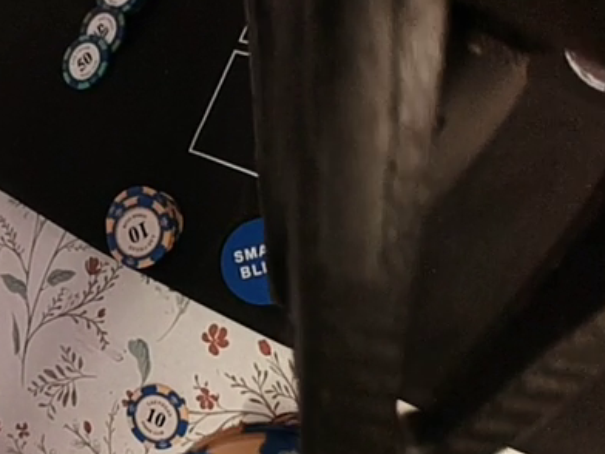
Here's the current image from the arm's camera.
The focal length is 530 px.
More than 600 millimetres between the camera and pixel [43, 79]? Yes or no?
no
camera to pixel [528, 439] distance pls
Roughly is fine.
253 millimetres
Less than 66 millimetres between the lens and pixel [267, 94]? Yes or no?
no
